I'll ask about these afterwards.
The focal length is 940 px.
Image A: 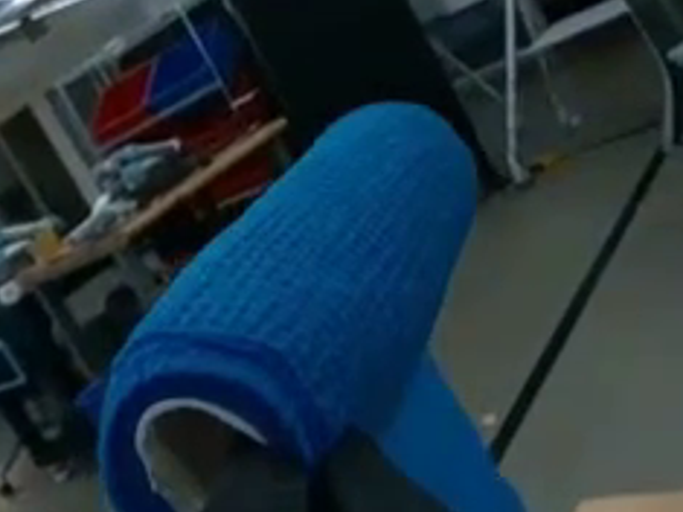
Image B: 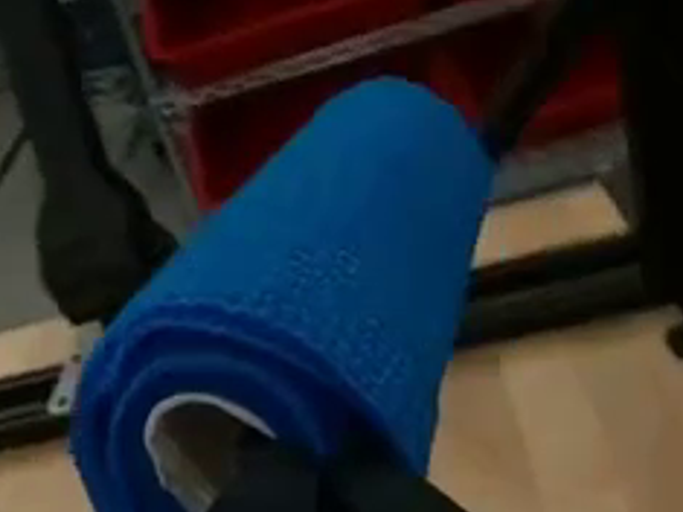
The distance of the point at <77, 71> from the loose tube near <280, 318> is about 0.54 m.
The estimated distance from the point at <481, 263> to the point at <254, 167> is 1.38 m.
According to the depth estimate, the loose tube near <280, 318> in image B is 0.10 m from the camera.
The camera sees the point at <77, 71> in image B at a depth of 0.60 m.
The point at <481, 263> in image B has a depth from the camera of 0.70 m.
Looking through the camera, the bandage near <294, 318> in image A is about 0.10 m away.
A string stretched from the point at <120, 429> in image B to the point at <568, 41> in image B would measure 0.49 m.
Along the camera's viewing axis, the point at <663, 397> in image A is 2.56 m out.
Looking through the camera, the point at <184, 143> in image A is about 4.48 m away.
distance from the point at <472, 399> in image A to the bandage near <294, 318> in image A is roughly 2.96 m
